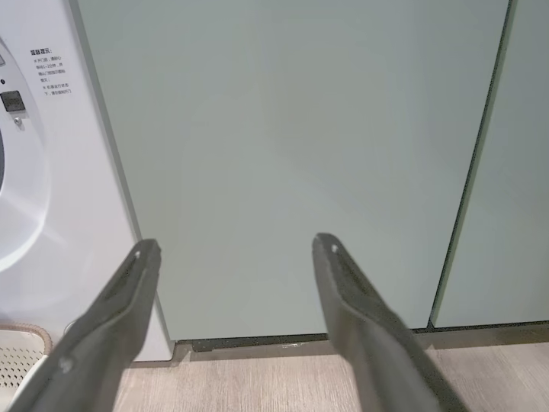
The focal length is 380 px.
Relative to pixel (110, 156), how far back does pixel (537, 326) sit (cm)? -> Approx. 29.9 centimeters
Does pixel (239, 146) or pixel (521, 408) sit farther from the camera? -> Pixel (521, 408)
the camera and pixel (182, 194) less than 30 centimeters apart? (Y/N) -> N
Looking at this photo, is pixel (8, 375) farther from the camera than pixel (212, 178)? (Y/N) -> Y
